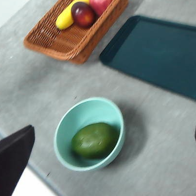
(1) Right or left: which way to slide the gripper toward the dark flat tray seen at (x=174, y=55)?
Solution: From the hand's current position, the dark flat tray seen at (x=174, y=55) is to the right.
(2) Which way to the avocado seen at (x=94, y=140) from the tool tip, left or right?
Solution: From the hand's current position, the avocado seen at (x=94, y=140) is to the left.
(3) Figure out if the end effector must move up or down in its own image frame to point at the avocado seen at (x=94, y=140).
Solution: To point right at the avocado seen at (x=94, y=140), the image-frame shift for the gripper is down.
(4) Need depth of the bowl seen at (x=82, y=113) from the camera.
Solution: The z-distance from the camera to the bowl seen at (x=82, y=113) is 40.1 centimetres.
(5) Would the hand remain short of the dark flat tray seen at (x=174, y=55) following a 20 centimetres forward move along its axis?
Solution: Yes
(6) Need to know: does aligning with the bowl seen at (x=82, y=113) require a leftward move of the jaws?
Solution: Yes
(7) How much further along its pointing direction must the tool tip go to reach the level of the avocado seen at (x=94, y=140)?
Solution: The remaining forward travel before the fingers are even with the avocado seen at (x=94, y=140) is 18.6 centimetres.
